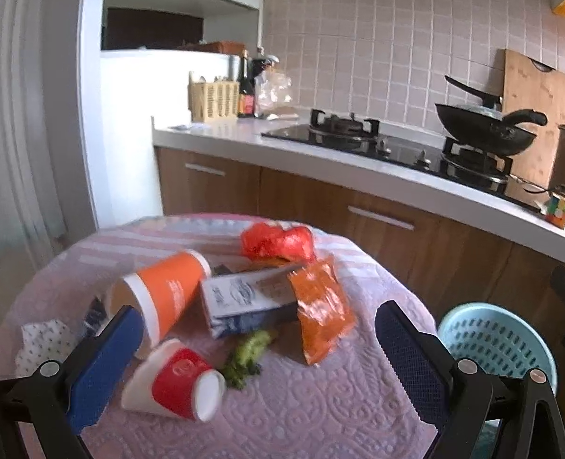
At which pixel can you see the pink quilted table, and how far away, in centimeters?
(284, 443), 20.7 centimeters

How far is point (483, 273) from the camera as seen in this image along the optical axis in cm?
50.4

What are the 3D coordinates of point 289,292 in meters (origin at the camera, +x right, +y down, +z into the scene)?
(0.008, 0.066, 0.302)

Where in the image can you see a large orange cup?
(161, 291)

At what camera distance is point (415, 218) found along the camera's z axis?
1.779ft

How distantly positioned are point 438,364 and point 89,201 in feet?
2.839

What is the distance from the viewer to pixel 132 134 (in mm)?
738

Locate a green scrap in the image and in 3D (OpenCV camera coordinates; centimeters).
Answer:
(248, 353), at (-3.2, 12.4, 27.2)

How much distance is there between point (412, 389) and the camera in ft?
0.255

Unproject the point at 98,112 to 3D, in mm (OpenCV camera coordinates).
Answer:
(-478, -309, 606)

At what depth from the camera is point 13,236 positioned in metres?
0.717

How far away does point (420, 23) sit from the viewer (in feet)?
2.550

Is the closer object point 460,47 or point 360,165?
point 360,165

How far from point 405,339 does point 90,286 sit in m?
0.393

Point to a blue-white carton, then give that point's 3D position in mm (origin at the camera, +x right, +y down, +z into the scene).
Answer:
(248, 301), at (-33, 72, 285)

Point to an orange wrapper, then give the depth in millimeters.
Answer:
[322,306], 294 millimeters

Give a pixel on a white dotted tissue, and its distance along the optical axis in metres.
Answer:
(40, 343), 0.228 metres

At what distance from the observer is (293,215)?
690 millimetres

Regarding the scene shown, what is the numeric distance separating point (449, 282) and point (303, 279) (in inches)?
17.20

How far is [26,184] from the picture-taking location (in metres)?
0.716

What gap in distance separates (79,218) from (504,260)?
3.832 ft

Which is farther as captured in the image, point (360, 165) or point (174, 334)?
point (360, 165)

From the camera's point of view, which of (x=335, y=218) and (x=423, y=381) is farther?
(x=335, y=218)
